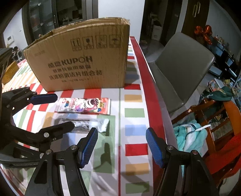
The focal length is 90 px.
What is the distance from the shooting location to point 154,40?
8.594 ft

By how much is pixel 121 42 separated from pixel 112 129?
0.152 metres

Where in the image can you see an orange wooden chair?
(223,125)

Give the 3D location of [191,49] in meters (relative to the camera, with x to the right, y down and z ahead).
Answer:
(0.416, -0.321, 0.363)

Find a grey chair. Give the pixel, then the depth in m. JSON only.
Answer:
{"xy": [181, 71], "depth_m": 0.479}

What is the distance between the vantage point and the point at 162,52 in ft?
1.951

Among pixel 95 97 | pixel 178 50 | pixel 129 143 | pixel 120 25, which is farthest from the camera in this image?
pixel 178 50

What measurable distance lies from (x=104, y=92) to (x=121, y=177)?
0.182 m

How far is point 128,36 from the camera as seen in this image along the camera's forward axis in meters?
0.118

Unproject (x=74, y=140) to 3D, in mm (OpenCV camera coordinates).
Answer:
(-91, 70, 151)

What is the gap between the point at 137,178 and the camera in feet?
0.395

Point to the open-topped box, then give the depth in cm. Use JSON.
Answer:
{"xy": [84, 60], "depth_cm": 14.6}

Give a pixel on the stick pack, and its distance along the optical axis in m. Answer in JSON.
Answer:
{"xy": [84, 124], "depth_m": 0.155}

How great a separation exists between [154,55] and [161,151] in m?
2.267

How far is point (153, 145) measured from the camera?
0.296 ft

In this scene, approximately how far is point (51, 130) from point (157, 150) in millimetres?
121

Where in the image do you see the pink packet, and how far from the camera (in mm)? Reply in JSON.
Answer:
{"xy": [84, 106], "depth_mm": 181}

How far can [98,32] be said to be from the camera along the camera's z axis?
105 millimetres

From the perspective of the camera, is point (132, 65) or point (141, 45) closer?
point (132, 65)

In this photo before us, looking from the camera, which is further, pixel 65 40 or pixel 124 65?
pixel 124 65

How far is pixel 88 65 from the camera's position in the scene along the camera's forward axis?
157 mm

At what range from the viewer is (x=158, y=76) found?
25.38 inches
